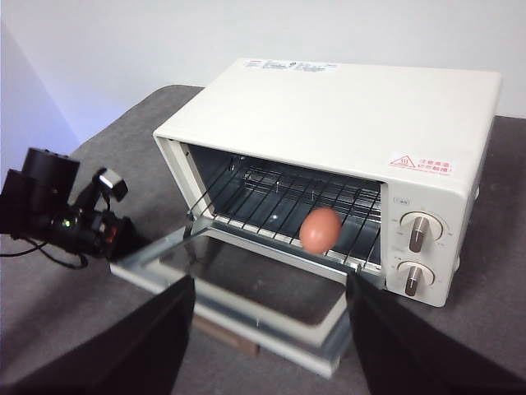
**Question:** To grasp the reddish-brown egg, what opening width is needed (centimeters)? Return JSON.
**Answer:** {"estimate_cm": 4.4}

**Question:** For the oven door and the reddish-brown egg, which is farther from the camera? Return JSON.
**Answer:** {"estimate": "oven door"}

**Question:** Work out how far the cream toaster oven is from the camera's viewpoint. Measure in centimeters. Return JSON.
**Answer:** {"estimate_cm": 42.4}

